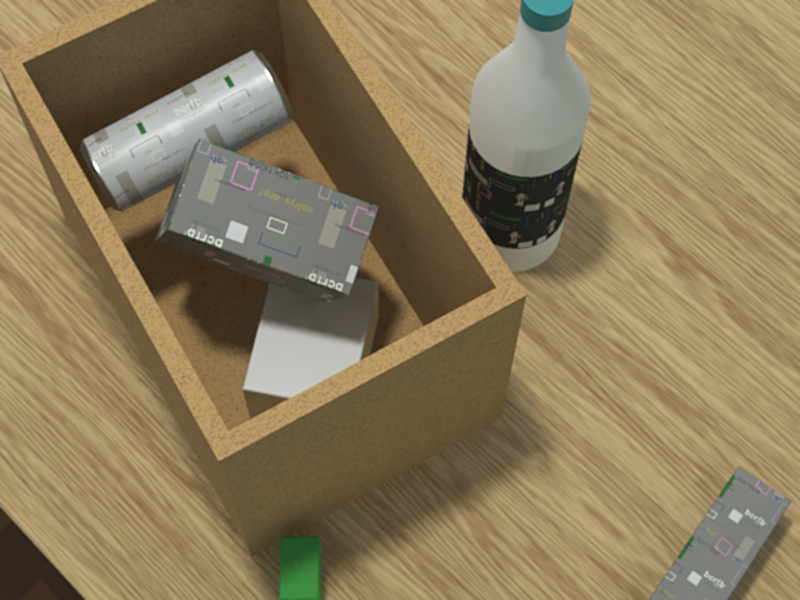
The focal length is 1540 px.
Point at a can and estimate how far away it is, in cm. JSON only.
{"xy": [178, 125], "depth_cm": 98.6}
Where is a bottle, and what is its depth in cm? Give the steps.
Location: (526, 136)
Endpoints: (468, 128), (582, 140)
Size in pixels = √((582 − 468)² + (140 − 128)²) = 115 px
Actual size ≈ 7.4 cm
Distance = focal length × actual size / size in pixels = 1540 × 7.4 / 115 = 99.1 cm
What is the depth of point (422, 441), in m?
1.033
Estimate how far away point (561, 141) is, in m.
0.965
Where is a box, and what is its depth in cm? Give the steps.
Location: (267, 223)
Endpoints: (174, 189), (361, 256)
Size in pixels = √((361 − 174)² + (256 − 189)²) = 199 px
Actual size ≈ 12.6 cm
Distance = focal length × actual size / size in pixels = 1540 × 12.6 / 199 = 97.5 cm
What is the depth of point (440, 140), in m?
1.179
